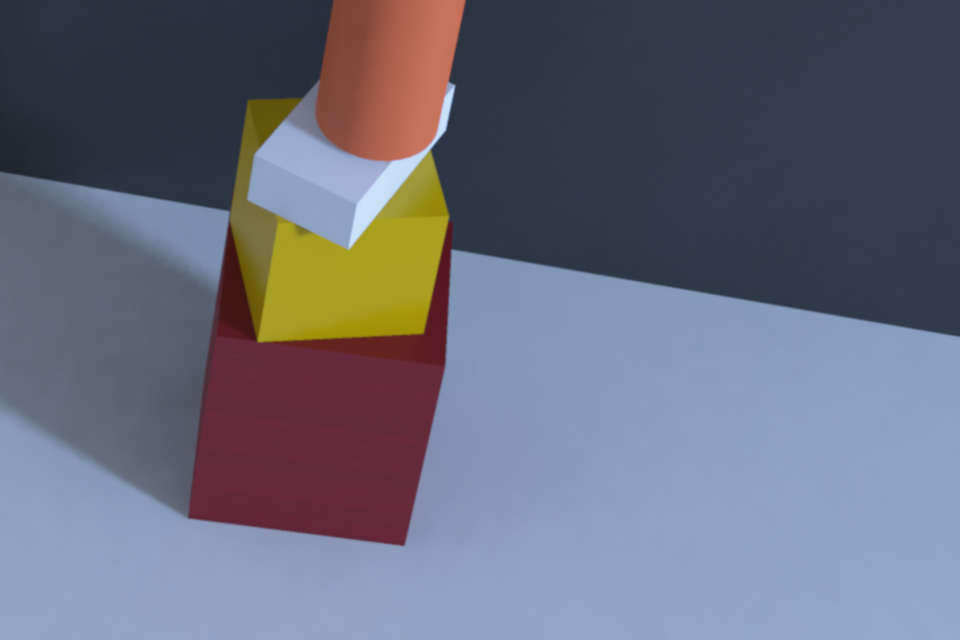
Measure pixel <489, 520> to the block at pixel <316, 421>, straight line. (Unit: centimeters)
8.3

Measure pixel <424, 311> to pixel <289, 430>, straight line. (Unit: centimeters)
6.0

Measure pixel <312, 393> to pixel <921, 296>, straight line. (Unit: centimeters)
24.7

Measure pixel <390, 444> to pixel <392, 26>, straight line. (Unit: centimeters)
16.2

